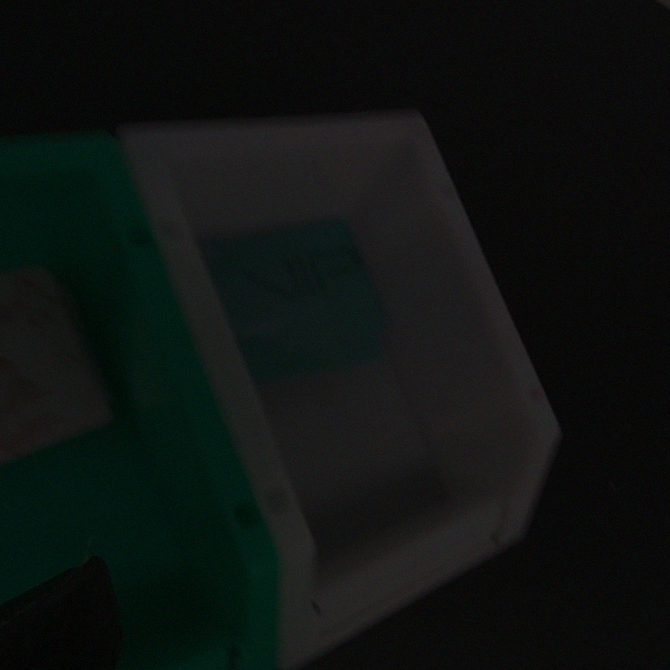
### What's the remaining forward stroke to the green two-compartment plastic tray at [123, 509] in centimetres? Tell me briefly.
About 11.5cm.

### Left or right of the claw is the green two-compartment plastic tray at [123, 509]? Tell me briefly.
Easy: left.

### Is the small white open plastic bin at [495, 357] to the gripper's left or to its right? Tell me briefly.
My answer: right.

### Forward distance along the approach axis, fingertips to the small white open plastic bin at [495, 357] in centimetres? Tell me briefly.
That'd be 15.7cm.

